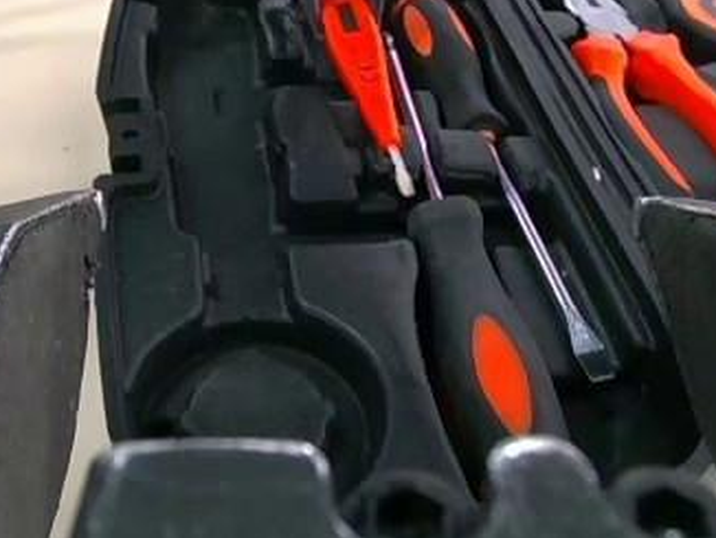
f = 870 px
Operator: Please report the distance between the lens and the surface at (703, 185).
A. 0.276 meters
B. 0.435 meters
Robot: A
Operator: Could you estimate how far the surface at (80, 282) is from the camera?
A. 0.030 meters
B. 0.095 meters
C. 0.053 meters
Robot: B
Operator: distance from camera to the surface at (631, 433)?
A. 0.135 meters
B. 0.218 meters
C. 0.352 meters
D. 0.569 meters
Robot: B
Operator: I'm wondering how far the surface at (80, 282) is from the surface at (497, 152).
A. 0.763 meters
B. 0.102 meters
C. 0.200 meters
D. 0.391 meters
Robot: C
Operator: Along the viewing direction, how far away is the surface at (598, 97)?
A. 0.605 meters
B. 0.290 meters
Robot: B
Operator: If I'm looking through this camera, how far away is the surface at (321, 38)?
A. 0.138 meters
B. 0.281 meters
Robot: B
